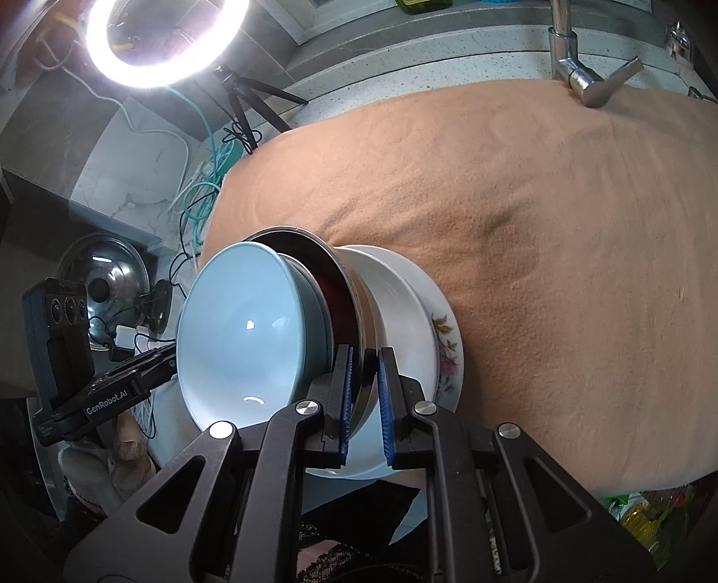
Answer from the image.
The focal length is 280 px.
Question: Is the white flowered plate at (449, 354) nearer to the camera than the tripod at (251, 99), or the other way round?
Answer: The white flowered plate is closest.

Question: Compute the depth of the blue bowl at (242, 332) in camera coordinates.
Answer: It's about 14.4 cm away.

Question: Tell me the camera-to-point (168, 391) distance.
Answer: It's 45.2 cm away.

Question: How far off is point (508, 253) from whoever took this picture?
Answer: Its depth is about 19.8 cm.

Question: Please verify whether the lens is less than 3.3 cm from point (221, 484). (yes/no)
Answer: No.

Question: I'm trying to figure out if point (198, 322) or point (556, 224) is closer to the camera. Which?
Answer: Going with point (198, 322).

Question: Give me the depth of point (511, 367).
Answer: Close to 17.7 cm.

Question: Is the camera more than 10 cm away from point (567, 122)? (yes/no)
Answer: Yes.

